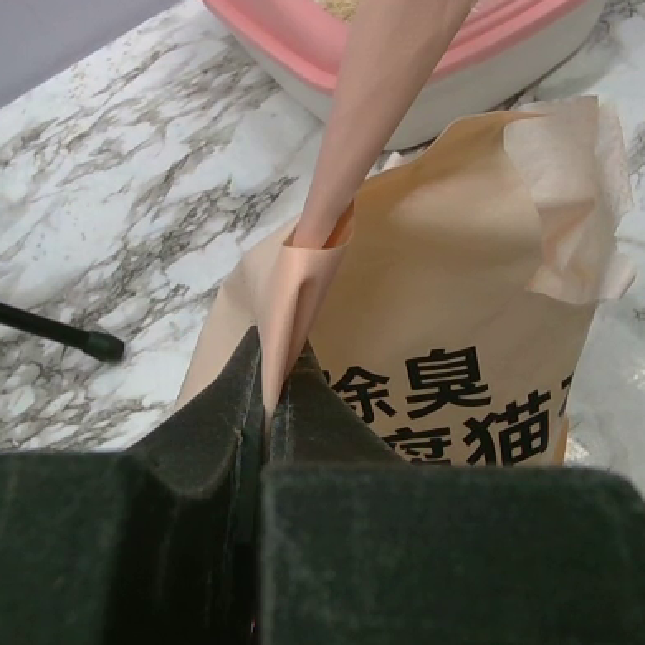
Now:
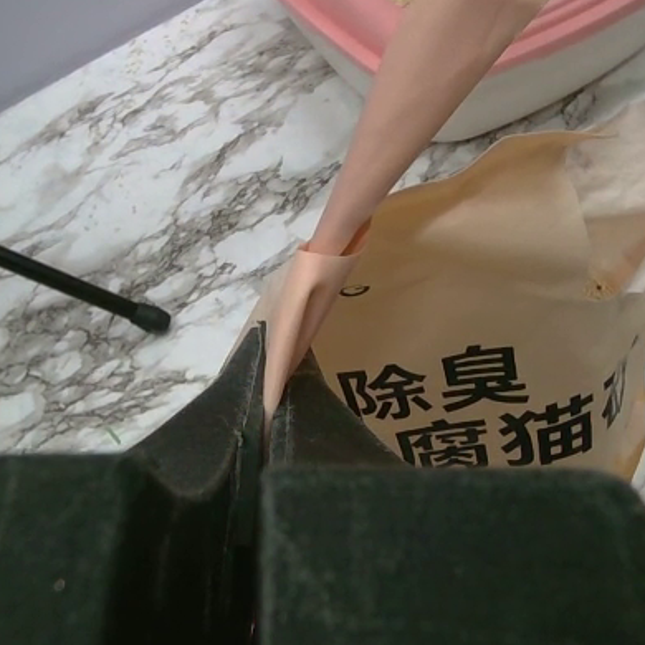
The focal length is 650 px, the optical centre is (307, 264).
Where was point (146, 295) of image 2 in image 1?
[98, 323]
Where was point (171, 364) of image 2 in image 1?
[126, 393]
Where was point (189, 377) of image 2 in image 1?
[146, 405]
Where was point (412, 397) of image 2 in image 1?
moved
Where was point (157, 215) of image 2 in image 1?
[107, 241]
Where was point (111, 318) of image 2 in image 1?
[63, 349]
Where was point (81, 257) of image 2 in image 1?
[31, 288]
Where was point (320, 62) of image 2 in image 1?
[264, 77]
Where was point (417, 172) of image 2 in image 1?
hidden
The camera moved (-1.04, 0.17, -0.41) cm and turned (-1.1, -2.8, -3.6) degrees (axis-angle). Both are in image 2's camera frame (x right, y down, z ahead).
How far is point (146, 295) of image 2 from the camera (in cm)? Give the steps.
Same point in image 1: (98, 323)
Lens distortion: small
Without the rotation = (98, 323) rotated by (1.1, 2.8, 3.6) degrees = (130, 298)
Parallax in x = 130 - 146 = -16 px
Pixels from centre = 130 - 307 = -177 px
Depth = (focal length · move right - pixels from centre · move ahead) / parallax = (650 · (-1.04) - (-177) · (-0.41)) / (-16) = (-676 - 72.57) / (-16) = -748.57 / (-16) = 46.8 cm
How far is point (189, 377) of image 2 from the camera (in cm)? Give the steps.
Same point in image 1: (146, 405)
Lens distortion: small
Without the rotation = (146, 405) rotated by (1.1, 2.8, 3.6) degrees = (172, 381)
Parallax in x = 172 - 189 = -17 px
Pixels from centre = 172 - 307 = -135 px
Depth = (focal length · move right - pixels from centre · move ahead) / parallax = (650 · (-1.04) - (-135) · (-0.41)) / (-17) = (-676 - 55.35) / (-17) = -731.35 / (-17) = 43.0 cm
